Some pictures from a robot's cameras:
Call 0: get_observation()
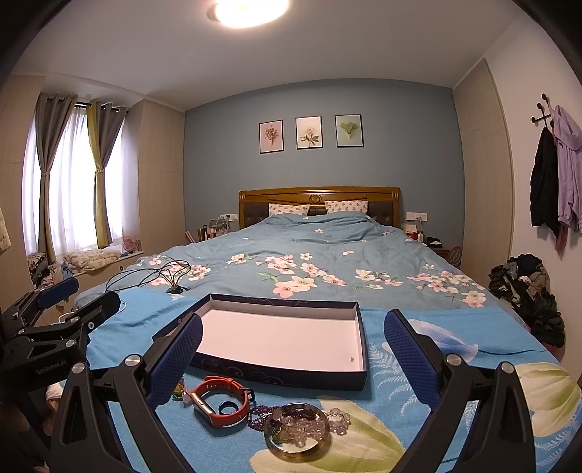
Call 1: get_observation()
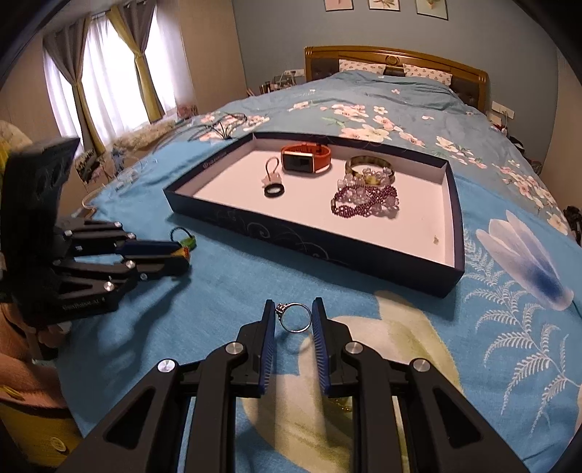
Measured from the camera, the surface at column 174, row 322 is 14.6cm away.
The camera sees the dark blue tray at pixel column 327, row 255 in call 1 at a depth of 16.3cm.
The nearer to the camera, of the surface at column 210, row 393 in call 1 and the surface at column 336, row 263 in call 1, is the surface at column 210, row 393 in call 1.
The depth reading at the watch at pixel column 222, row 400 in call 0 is 20.5cm.
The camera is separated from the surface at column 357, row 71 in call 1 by 139.2cm.
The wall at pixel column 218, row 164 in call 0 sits 261.5cm from the camera.
